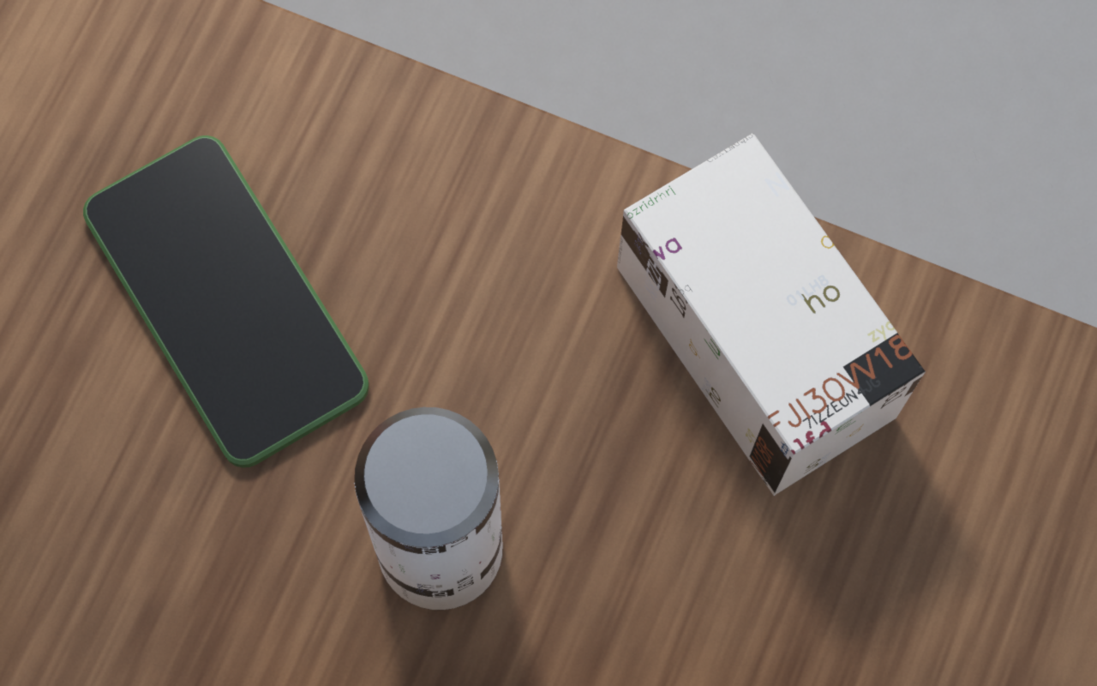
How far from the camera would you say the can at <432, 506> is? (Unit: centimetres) 74.7
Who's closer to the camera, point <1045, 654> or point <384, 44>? point <1045, 654>
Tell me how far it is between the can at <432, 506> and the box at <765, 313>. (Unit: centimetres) 17.4
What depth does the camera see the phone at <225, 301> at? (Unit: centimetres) 90.3
